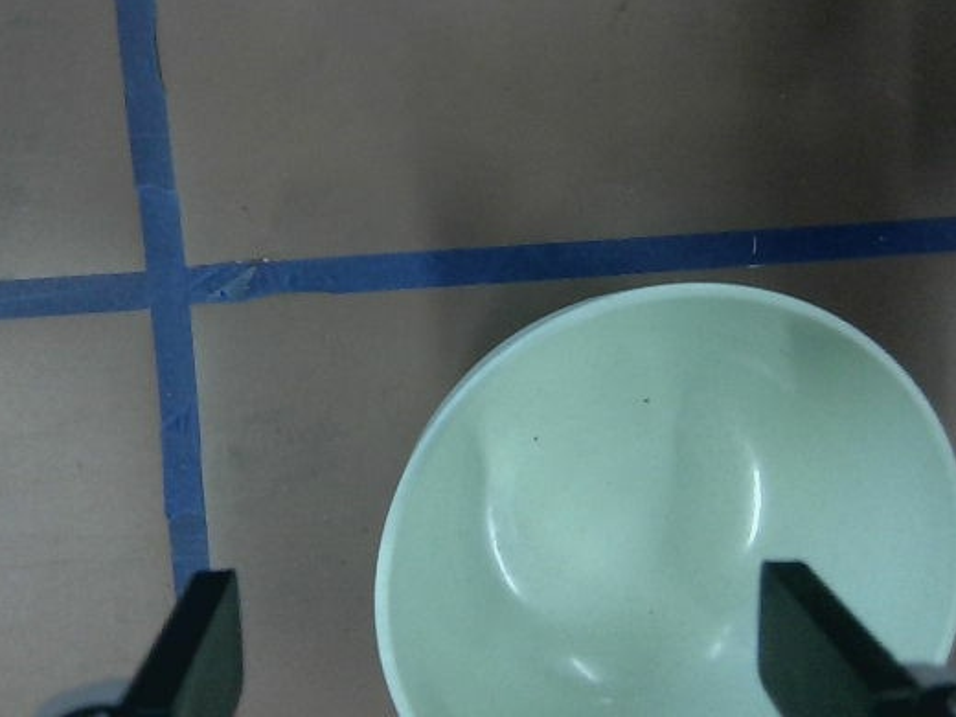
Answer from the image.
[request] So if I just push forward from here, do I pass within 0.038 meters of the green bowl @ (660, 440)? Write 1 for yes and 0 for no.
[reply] 0
